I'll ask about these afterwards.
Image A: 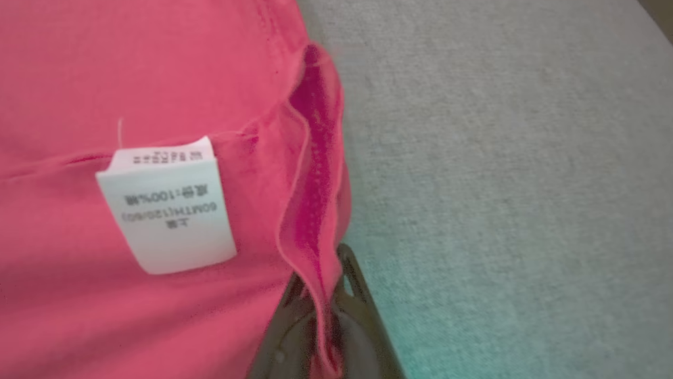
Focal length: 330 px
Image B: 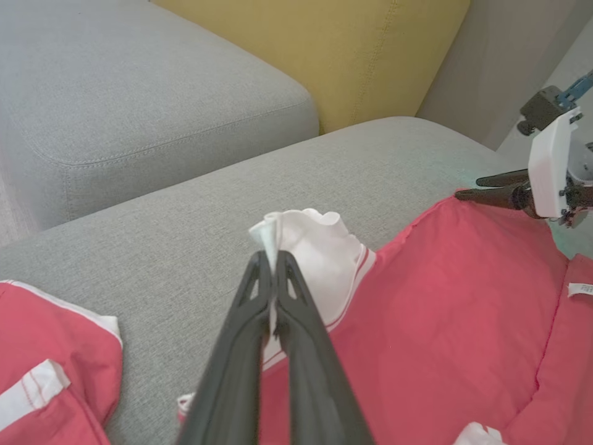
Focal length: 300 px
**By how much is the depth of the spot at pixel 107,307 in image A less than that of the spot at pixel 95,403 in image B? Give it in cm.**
6.5 cm.

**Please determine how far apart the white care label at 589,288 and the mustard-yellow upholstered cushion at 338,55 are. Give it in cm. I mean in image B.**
~57.8 cm.

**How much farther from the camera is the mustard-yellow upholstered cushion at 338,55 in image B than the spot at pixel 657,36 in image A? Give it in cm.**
42.8 cm.

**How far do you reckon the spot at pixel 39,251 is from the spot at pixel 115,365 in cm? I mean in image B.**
~15.3 cm.

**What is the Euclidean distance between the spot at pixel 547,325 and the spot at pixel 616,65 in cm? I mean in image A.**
~15.7 cm.

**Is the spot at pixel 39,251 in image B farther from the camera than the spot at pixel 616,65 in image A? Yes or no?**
Yes.

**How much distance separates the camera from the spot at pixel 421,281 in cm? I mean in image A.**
~11.2 cm.

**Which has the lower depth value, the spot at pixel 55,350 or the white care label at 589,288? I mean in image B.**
The spot at pixel 55,350.

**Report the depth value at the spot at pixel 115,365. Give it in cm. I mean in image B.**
~17.4 cm.

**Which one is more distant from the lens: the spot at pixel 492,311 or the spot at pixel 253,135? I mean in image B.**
The spot at pixel 253,135.

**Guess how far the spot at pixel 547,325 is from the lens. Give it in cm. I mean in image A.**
~11.3 cm.

